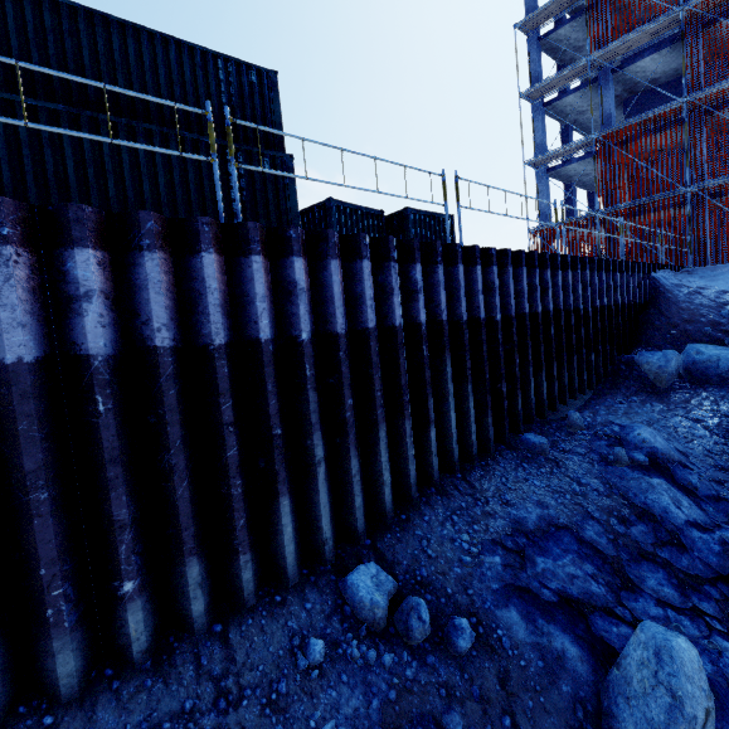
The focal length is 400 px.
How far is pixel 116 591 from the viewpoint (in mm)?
3610

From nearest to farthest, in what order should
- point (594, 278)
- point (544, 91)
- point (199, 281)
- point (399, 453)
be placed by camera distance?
point (199, 281) < point (399, 453) < point (594, 278) < point (544, 91)

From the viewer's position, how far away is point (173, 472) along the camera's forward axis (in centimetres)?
383

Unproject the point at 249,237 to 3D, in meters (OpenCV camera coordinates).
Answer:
(-1.20, -1.34, 4.25)

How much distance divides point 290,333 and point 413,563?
127 inches

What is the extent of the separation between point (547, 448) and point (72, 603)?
6.70 m

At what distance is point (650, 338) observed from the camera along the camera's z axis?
449 inches

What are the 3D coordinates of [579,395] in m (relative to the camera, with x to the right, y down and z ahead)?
(5.13, 0.73, 9.39)

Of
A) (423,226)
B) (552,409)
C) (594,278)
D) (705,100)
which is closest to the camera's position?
(552,409)

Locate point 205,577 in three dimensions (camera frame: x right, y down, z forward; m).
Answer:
(-1.56, 2.09, 4.09)

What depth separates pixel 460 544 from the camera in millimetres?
5326

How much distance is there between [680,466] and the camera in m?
6.89

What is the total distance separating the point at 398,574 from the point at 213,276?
402 cm

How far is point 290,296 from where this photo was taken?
462 cm

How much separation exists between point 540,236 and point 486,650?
79.0 feet

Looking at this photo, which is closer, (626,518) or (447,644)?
(447,644)

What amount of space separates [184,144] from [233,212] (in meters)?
1.36

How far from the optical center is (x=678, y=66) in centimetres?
2118

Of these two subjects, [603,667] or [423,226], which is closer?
[603,667]

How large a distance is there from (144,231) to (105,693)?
391 cm

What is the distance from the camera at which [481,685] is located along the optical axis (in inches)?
160

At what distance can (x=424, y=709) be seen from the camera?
3889mm

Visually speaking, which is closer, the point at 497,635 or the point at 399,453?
the point at 497,635
